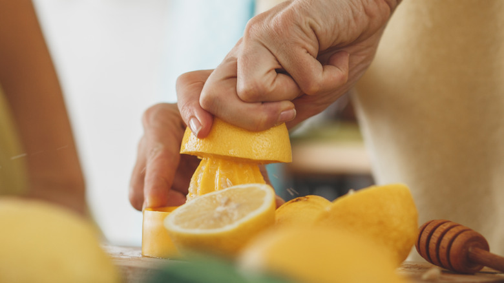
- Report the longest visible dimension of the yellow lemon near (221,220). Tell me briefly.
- 2.3 inches end to end.
